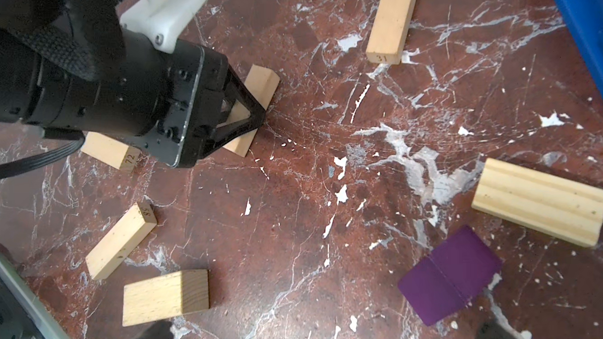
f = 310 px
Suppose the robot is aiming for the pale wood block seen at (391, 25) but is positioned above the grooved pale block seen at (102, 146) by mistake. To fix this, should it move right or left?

Right.

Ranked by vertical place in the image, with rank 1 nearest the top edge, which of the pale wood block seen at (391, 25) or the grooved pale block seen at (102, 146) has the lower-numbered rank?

The pale wood block.

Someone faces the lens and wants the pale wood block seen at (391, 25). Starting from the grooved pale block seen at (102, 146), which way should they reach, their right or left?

Left.

